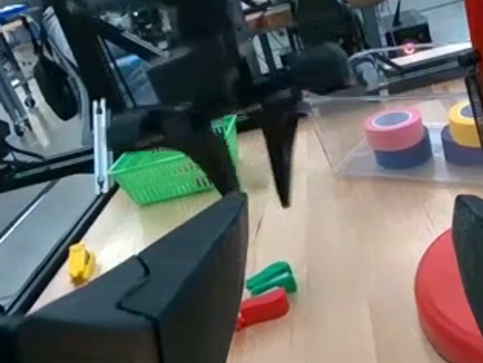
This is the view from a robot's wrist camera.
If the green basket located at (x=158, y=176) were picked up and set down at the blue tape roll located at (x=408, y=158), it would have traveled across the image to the right.
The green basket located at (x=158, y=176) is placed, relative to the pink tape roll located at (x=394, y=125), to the left in this shot.
